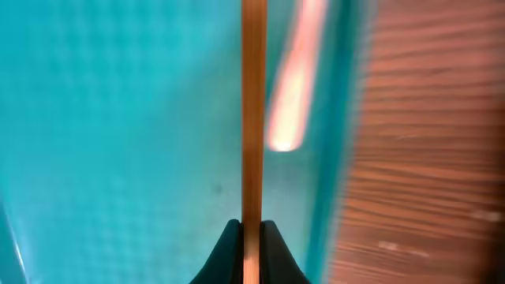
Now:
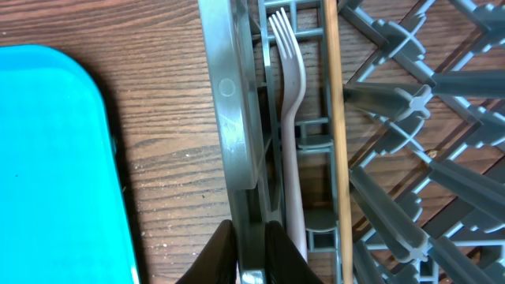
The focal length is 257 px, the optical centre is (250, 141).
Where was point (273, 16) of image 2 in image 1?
out of view
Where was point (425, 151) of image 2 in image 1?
out of view
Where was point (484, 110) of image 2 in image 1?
out of view
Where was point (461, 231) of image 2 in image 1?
out of view
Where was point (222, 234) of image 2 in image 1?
on the gripper
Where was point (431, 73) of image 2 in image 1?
out of view
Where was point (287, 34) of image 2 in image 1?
out of view
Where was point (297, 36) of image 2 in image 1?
out of view
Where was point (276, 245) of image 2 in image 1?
on the gripper
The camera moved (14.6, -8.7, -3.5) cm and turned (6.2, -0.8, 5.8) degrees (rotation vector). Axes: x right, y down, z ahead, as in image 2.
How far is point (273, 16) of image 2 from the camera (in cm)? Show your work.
In image 1: out of view, so can't triangulate
Depth ≈ 15.0 cm
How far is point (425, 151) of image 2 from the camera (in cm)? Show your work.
In image 1: out of view, so can't triangulate
Depth ≈ 16.9 cm
